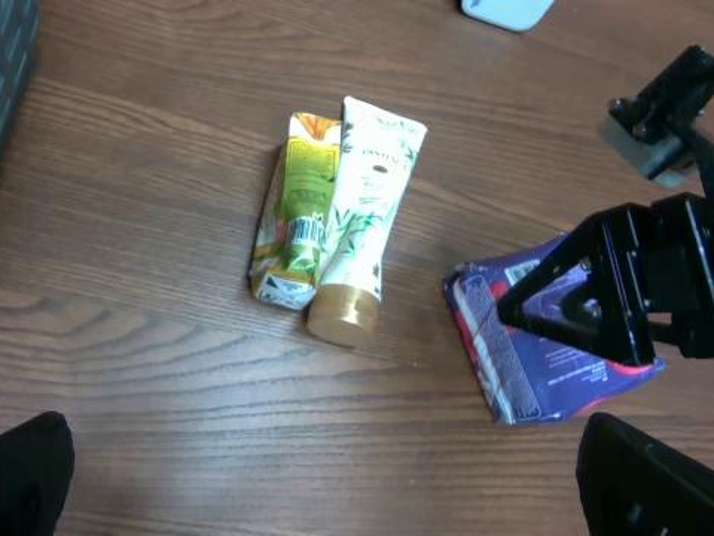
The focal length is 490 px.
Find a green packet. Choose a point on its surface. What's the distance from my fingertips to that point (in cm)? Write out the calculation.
Where the fingertips would meet: pixel (312, 440), depth: about 9.5 cm
Green packet: pixel (290, 237), depth: about 31.1 cm
Forward = object depth - fingertip depth = 31.1 - 9.5 = 21.6 cm
Right of the fingertips: about -1.6 cm
Down from the fingertips: about -5.4 cm
Distance = sqrt(forward^2 + right^2 + down^2) = sqrt(21.6^2 + (-1.6)^2 + (-5.4)^2) = 22.3 cm
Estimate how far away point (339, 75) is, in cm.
43.6
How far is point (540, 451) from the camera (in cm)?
37.9
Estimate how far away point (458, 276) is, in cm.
37.8
